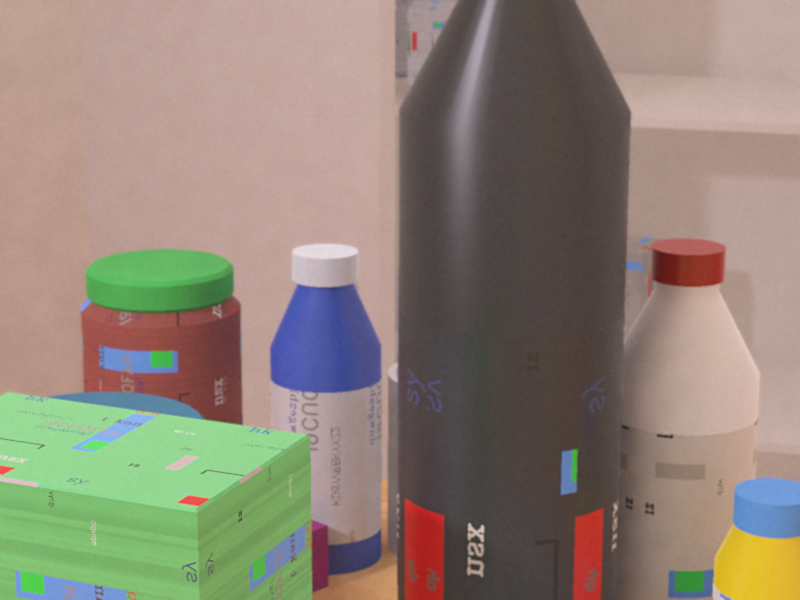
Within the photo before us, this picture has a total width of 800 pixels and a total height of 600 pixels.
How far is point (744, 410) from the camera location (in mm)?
781

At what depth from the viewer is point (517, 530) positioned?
2.417 feet

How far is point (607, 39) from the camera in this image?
1.85 m

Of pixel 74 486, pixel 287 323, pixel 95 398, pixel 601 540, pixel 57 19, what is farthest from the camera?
pixel 57 19

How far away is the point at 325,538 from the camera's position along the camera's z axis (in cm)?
88.0

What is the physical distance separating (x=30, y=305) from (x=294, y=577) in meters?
2.81

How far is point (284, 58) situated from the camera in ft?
4.75

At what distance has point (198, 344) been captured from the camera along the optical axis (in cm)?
88.5

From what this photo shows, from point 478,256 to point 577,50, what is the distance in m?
0.08

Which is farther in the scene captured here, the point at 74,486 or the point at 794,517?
the point at 794,517

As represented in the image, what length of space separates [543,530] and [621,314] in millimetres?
87

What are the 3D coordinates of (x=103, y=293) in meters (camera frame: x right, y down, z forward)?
(-0.134, -0.003, 0.884)

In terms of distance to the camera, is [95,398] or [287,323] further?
[287,323]

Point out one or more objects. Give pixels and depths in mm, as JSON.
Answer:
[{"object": "bottle", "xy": [333, 399], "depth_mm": 879}]

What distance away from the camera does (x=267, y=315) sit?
152.2 centimetres

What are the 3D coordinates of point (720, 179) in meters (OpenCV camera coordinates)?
(0.305, -0.115, 1.859)

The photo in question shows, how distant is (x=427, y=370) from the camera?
736 millimetres

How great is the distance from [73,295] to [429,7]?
175.0 cm
